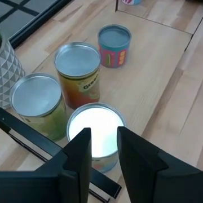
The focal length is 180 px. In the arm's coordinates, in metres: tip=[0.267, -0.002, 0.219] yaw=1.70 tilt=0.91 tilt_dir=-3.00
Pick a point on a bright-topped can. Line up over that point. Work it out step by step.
Bright-topped can: pixel (96, 127)
Going straight down, the gripper lands at: (94, 188)
Gap right in the image ≈ 0.000 m
Gap up in the image ≈ 0.049 m
Image right, in the arm's axes = (cos(yaw), sin(yaw)) = (cos(1.70), sin(1.70)) = (-0.129, 0.992)
Image up, in the arm's axes = (-sin(yaw), cos(yaw)) = (-0.992, -0.129)
Move = gap right * image right + gap up * image up = 0.000 * (-0.129, 0.992) + 0.049 * (-0.992, -0.129) = (-0.049, -0.006) m
New position = tip + move = (0.267, -0.002) + (-0.049, -0.006) = (0.218, -0.008) m
Distance to move = sqrt((-0.049)^2 + (-0.006)^2) = 0.049 m
Lined up already (within 0.02 m)? 0.049 >= 0.02, so no
